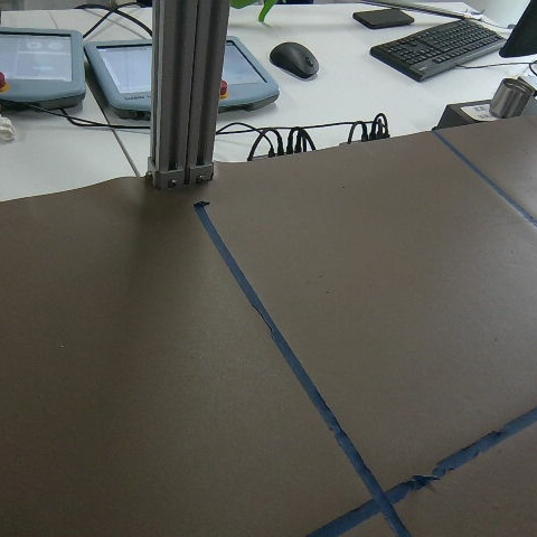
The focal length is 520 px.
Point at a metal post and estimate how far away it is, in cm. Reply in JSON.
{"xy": [184, 90], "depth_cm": 49.1}
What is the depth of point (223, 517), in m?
0.352
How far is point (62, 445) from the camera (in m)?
0.365
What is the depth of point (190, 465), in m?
0.372
